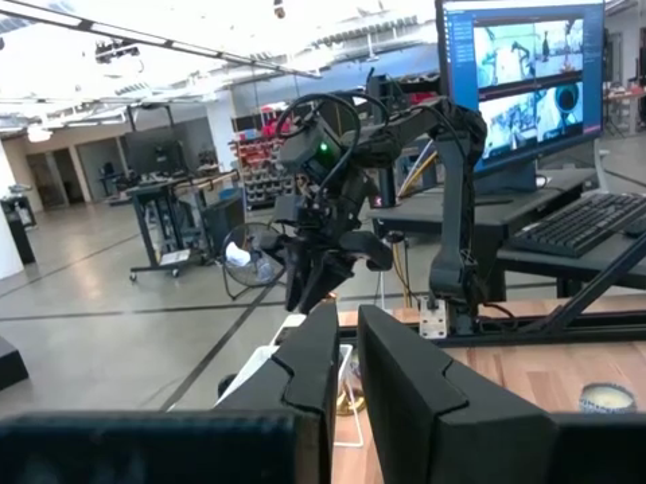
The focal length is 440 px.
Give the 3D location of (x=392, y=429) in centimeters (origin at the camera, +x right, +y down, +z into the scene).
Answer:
(1.2, 3.4, 7.8)

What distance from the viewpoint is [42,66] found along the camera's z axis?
4156 millimetres

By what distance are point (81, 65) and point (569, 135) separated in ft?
15.438

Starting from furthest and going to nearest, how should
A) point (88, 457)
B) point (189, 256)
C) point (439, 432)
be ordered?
point (189, 256) > point (439, 432) > point (88, 457)

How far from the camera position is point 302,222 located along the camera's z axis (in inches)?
21.08

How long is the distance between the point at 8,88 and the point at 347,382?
16.338 ft

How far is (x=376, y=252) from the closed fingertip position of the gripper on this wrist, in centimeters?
50.2

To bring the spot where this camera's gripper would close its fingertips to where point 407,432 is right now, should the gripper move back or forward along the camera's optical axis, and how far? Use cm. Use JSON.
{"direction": "back", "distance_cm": 3.9}

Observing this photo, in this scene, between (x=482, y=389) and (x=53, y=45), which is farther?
(x=53, y=45)

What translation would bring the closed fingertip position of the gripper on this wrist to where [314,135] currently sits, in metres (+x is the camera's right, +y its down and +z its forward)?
(-0.017, -0.144, 0.396)

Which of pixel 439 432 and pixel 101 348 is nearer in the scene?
pixel 439 432

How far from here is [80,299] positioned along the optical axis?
10.992ft

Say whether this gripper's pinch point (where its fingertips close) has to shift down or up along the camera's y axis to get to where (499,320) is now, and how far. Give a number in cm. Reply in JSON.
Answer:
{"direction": "down", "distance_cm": 11.4}

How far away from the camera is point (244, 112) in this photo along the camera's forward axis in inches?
182.68

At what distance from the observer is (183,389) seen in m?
2.068

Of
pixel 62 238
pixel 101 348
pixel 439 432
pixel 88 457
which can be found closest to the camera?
pixel 88 457

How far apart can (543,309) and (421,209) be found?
1.399ft

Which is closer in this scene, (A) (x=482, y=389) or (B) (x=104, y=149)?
(A) (x=482, y=389)

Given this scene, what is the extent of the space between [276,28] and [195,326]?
3.106m

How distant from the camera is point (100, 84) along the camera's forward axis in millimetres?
4410

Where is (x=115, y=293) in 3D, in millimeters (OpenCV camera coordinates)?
(-1623, 405, 3325)

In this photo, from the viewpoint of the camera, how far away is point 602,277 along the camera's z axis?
62.9 cm

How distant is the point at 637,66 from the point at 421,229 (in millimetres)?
3806

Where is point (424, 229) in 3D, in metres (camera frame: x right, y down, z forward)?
(0.238, -0.030, 1.037)

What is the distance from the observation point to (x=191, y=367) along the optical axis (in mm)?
2230

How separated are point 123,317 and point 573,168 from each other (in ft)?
9.092

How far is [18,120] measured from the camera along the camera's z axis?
14.975 ft
